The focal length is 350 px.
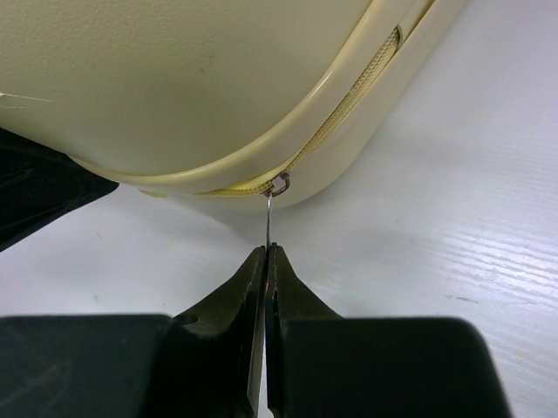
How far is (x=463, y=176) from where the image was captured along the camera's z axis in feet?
0.693

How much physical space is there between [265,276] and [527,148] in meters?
0.186

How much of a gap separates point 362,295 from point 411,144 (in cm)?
10.4

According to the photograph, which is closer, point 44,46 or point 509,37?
point 44,46

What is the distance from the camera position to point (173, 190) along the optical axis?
124 mm

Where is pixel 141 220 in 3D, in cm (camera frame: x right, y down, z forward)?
(-11.9, 0.8, 29.5)

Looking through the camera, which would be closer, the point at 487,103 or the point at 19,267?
the point at 487,103

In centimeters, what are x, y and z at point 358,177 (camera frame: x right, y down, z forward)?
(5.3, -2.3, 23.5)

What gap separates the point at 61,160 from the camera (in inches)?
5.70

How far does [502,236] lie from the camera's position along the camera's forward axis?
197 millimetres

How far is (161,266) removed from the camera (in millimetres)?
279

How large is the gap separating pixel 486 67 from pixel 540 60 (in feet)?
0.094

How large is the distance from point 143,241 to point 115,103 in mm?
217

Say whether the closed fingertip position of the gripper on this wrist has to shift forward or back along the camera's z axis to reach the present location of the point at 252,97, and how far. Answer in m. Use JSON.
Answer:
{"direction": "back", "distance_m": 0.051}

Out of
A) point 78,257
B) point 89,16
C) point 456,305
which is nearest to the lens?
point 89,16

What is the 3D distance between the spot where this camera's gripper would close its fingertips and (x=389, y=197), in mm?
111

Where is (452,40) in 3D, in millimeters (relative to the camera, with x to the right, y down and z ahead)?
(116, -115, 230)

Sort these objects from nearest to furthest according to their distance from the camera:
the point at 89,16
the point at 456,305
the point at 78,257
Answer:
the point at 89,16 → the point at 456,305 → the point at 78,257

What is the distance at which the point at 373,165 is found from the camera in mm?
233

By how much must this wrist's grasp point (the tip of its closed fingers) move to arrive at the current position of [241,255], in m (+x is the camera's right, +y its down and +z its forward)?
(-0.024, 0.013, 0.106)

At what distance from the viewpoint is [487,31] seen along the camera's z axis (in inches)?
8.78

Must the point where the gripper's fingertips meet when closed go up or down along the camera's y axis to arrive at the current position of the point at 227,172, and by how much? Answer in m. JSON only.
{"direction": "up", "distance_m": 0.032}

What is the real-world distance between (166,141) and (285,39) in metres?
0.046

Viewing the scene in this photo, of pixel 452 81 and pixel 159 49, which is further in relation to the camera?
pixel 452 81

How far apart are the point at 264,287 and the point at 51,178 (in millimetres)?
108

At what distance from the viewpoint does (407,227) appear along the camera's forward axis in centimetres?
21.7

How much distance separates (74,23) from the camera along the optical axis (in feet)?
0.251
